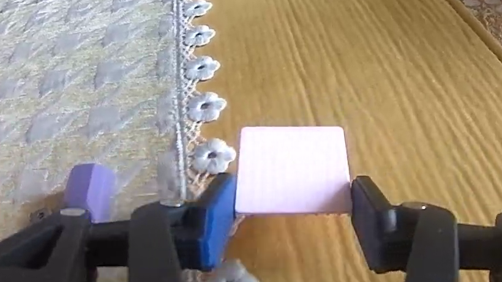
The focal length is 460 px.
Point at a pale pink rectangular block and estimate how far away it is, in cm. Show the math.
Position in the image: (289, 170)
Edges: (237, 170), (348, 170)
Size in the image = 348 - 237 = 111 px
Actual size ≈ 3.6 cm
Distance from the camera = focal length · actual size / size in the image = 460 · 3.6 / 111 = 14.9 cm
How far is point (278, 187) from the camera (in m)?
0.14
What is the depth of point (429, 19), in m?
0.28
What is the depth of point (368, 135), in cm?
21.3
